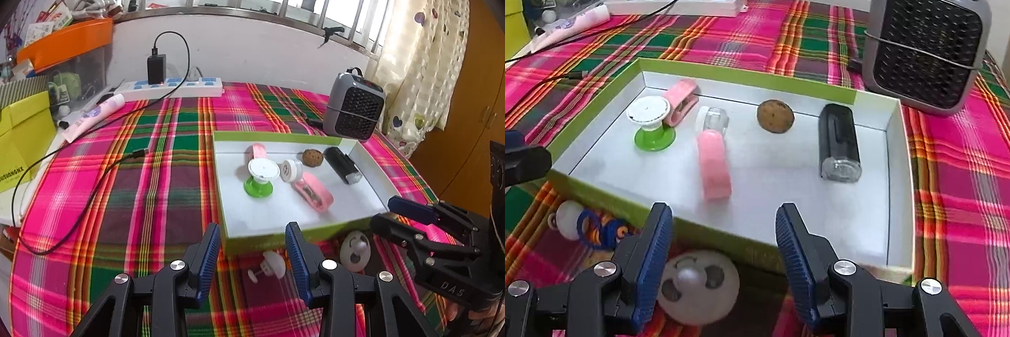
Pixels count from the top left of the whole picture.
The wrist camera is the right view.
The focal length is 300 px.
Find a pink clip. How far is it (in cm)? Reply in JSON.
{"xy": [682, 99], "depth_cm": 24.4}
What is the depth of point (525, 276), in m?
0.154
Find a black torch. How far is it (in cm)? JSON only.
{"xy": [839, 143], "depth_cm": 19.8}
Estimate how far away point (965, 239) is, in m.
0.149
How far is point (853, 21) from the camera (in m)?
0.417
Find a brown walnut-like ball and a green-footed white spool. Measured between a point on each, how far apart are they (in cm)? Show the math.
Brown walnut-like ball: pixel (776, 116), depth ≈ 22.3 cm
Green-footed white spool: pixel (651, 125), depth ≈ 22.1 cm
Gap across the image ≈ 9.4 cm
Depth gap = 22.3 - 22.1 = 0.2 cm
Distance = √(gap across the image² + depth gap²) = √(9.4² + 0.2²) = 9.4 cm
